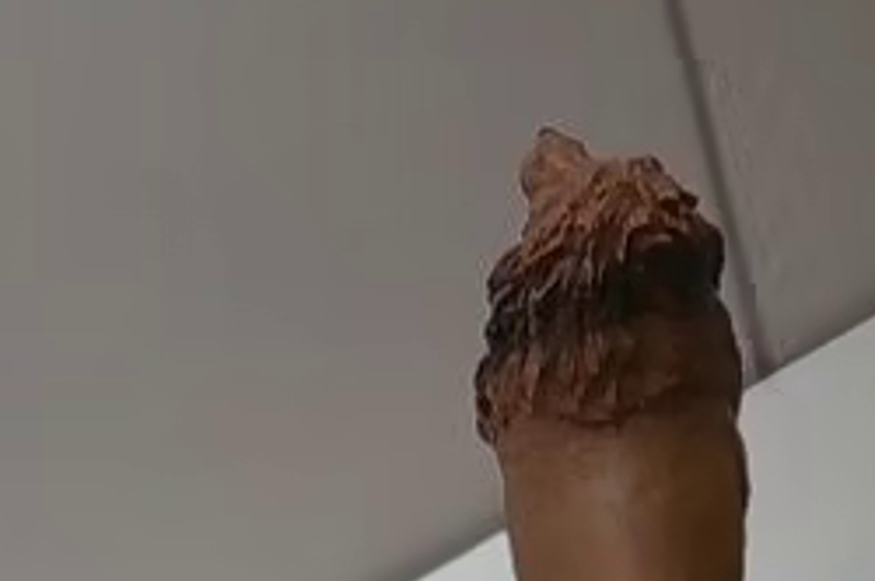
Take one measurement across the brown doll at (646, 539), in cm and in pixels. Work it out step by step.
True size ≈ 2.9 cm
Edges: (508, 548), (742, 533)
Size in the image = √((742 − 508)² + (548 − 533)²) = 234 px
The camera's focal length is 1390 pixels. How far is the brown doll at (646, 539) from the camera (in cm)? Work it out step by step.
Depth = focal length × true size / size in the image = 1390 × 2.9 / 234 = 17.2 cm
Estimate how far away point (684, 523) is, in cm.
16.8
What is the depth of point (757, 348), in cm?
61.1
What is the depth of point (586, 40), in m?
0.537
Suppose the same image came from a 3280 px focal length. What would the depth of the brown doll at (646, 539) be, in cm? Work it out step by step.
Depth = focal length × true size / size in the image = 3280 × 2.9 / 234 = 40.6 cm
